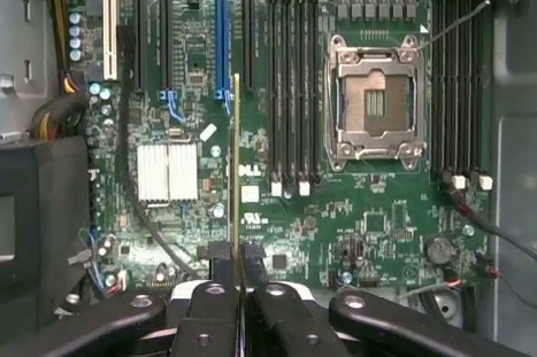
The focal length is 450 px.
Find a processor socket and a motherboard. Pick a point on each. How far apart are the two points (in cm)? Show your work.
Processor socket: pixel (374, 85), depth: about 34.2 cm
Motherboard: pixel (325, 9), depth: about 34.3 cm
Offset across the image: about 6.8 cm
Depth offset = 34.3 - 34.2 = 0.1 cm
Straight-line distance = sqrt(offset across the image^2 + depth offset^2) = sqrt(6.8^2 + 0.1^2) = 6.8 cm
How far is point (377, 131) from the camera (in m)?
0.343
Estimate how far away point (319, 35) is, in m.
0.343
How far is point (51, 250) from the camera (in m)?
0.247
